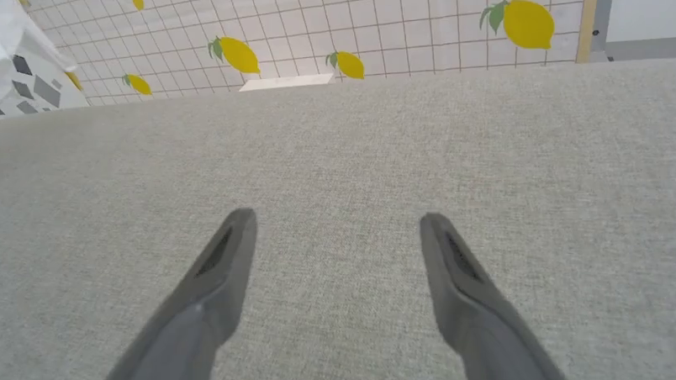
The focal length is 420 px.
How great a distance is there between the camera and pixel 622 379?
0.121 m

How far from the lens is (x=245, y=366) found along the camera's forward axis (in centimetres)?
15.1

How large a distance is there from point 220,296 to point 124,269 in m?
0.148

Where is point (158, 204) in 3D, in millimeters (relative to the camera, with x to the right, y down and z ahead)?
(-107, 9, 244)

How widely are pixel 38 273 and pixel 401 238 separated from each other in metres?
0.197

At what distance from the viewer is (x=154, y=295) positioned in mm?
188

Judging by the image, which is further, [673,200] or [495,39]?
[495,39]

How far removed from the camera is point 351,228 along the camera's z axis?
193 mm

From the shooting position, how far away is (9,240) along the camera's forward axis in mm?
253

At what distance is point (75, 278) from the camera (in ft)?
0.690

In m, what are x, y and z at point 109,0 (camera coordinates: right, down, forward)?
(-0.532, -0.443, 0.931)

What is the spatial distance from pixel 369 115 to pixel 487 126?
0.252 ft

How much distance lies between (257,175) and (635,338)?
0.189m

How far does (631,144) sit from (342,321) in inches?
6.35

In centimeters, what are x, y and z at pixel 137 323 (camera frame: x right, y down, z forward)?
(-8.8, 5.8, 17.8)

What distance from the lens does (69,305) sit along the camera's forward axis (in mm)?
196

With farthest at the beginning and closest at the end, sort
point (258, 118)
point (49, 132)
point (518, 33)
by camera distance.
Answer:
point (518, 33) → point (49, 132) → point (258, 118)

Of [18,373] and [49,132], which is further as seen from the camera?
[49,132]

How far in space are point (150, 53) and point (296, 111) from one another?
0.861 metres

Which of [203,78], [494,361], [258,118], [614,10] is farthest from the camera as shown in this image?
[203,78]

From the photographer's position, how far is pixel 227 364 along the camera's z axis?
0.153 m

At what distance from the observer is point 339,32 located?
825mm
